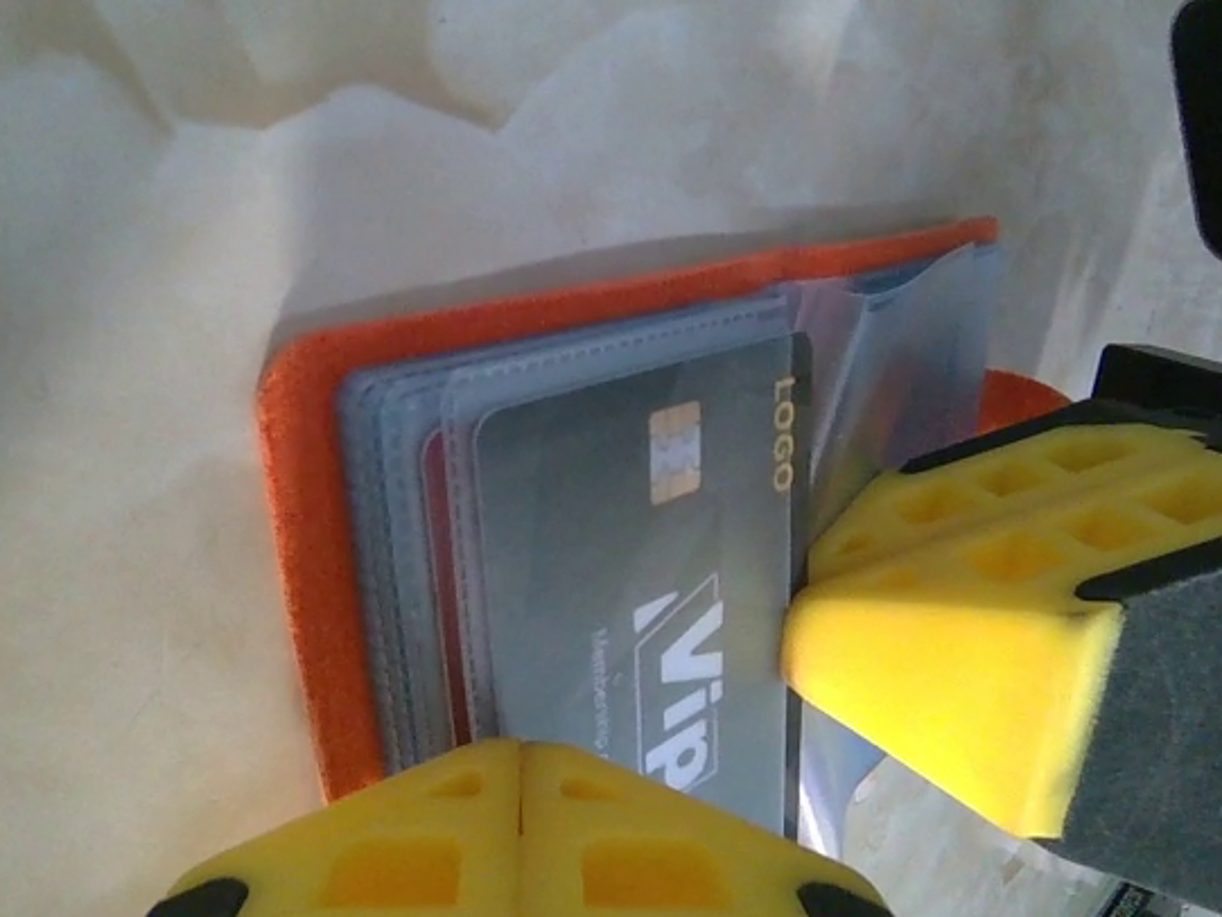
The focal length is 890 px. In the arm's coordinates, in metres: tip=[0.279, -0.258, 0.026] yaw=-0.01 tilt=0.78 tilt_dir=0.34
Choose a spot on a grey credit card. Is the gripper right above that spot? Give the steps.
Grey credit card: pixel (631, 570)
Where the gripper would land: (445, 742)
Error right in the picture ≈ 0.018 m
Error up in the picture ≈ 0.020 m
Picture right, in the arm's axes = (cos(yaw), sin(yaw)) = (cos(-0.01), sin(-0.01)) = (1.000, -0.010)
Picture up, in the arm's axes = (-sin(yaw), cos(yaw)) = (0.010, 1.000)
Move = error right · picture right + error up · picture up = 0.018 · (1.000, -0.010) + 0.020 · (0.010, 1.000) = (0.018, 0.020) m
New position = tip + move = (0.279, -0.258) + (0.018, 0.020) = (0.297, -0.238) m
Distance to move = √(0.018² + 0.020²) = 0.027 m
Lined up (within 0.02 m)? 0.027 ≥ 0.02, so no
